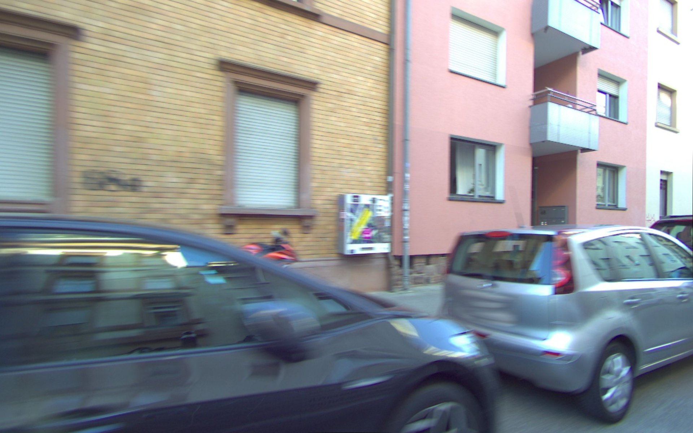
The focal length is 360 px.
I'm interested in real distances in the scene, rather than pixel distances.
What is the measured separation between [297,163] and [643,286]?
4.83 m

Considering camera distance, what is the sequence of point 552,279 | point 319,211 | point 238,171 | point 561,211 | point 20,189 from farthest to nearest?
1. point 561,211
2. point 319,211
3. point 238,171
4. point 20,189
5. point 552,279

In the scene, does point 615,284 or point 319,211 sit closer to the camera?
point 615,284

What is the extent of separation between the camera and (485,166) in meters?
9.40

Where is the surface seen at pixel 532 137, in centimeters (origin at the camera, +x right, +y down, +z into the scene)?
(465, -199, 903)

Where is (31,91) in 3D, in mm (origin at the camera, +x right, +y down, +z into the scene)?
(-4010, -1552, 4491)

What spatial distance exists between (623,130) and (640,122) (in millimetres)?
1208

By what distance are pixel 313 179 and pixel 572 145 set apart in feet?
26.5

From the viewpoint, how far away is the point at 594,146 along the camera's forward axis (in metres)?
10.7

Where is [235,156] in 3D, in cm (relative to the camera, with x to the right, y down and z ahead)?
(-182, -97, 572)

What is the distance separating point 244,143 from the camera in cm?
575

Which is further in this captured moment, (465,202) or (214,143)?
(465,202)

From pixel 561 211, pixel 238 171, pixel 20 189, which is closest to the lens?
pixel 20 189

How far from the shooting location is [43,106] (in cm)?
451

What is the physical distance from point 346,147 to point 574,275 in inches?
177

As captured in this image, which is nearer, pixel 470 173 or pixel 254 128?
pixel 254 128

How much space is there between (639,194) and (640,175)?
0.63m

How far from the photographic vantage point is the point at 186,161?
5176 mm

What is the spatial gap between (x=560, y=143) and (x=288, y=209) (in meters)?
8.03

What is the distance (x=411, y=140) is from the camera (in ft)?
23.9

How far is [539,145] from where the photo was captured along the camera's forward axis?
1015 cm

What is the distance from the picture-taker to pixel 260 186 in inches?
234

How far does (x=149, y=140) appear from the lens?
491cm
